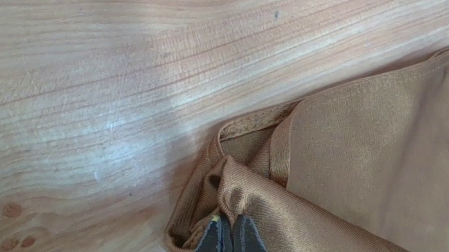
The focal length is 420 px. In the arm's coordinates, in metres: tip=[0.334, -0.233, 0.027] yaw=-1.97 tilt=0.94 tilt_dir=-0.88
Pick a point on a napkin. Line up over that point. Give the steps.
Napkin: at (388, 161)
Where the gripper would land: (206, 218)
Gap right in the picture ≈ 0.111 m
Gap up in the picture ≈ 0.021 m
Picture right, in the arm's axes = (cos(yaw), sin(yaw)) = (cos(-1.97), sin(-1.97)) = (-0.389, -0.921)
Picture up, in the arm's axes = (-sin(yaw), cos(yaw)) = (0.921, -0.389)
Move = gap right × picture right + gap up × picture up = 0.111 × (-0.389, -0.921) + 0.021 × (0.921, -0.389) = (-0.024, -0.110) m
Goal = tip + move = (0.334, -0.233) + (-0.024, -0.110) = (0.310, -0.343) m
Distance to move = √((-0.024)² + (-0.110)²) = 0.113 m
Lined up to begin with (within 0.02 m)? 0.113 ≥ 0.02, so no
